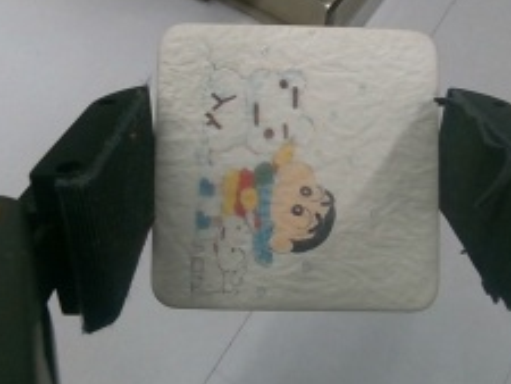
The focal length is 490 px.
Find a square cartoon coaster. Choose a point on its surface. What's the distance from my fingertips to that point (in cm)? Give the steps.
Where the fingertips would meet: at (285, 149), depth ≈ 10.8 cm
Square cartoon coaster: at (294, 228), depth ≈ 10.3 cm
Ahead = object depth - fingertip depth = 10.3 - 10.8 = -0.5 cm
Right of the fingertips ≈ 0.2 cm
Down from the fingertips ≈ 1.7 cm
Distance = sqrt(ahead^2 + right^2 + down^2) = sqrt((-0.5)^2 + 0.2^2 + 1.7^2) = 1.8 cm
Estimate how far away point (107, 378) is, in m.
0.184
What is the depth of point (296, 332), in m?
0.189
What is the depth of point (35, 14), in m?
0.273
